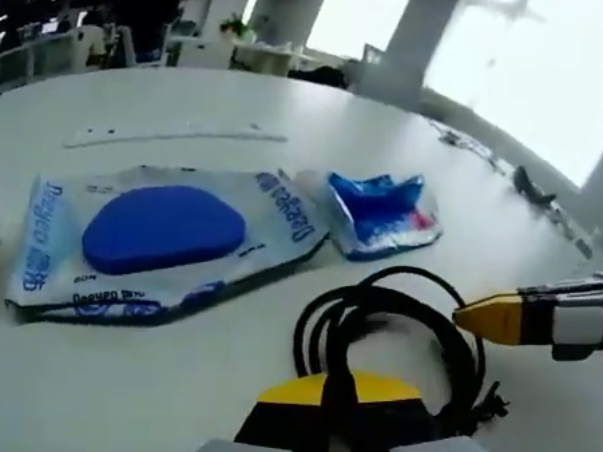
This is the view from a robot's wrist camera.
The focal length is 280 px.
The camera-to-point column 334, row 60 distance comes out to 10.5 feet.
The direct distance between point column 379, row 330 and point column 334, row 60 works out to 12.4 feet.
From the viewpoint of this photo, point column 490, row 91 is 5.8 feet away.
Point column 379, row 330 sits 0.5 feet from the camera.
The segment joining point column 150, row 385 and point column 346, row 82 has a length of 8.9 feet.
